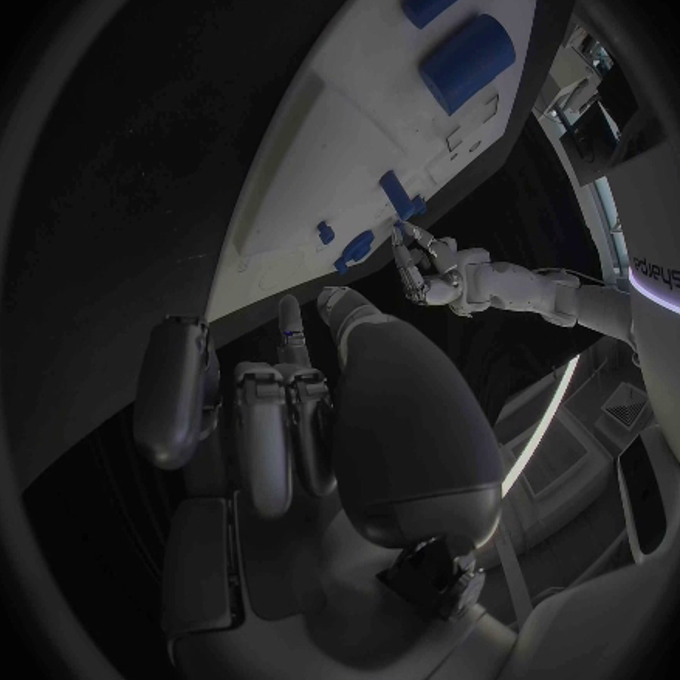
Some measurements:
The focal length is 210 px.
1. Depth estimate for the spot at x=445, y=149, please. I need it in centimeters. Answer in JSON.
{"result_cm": 20.4}
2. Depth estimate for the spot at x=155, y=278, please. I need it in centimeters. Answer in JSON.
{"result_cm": 10.9}
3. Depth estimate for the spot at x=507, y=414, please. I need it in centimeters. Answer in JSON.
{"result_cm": 213.6}
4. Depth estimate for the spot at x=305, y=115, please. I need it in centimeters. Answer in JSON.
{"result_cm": 7.6}
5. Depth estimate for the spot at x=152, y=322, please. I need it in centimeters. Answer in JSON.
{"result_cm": 13.8}
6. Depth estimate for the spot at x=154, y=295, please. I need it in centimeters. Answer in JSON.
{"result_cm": 11.8}
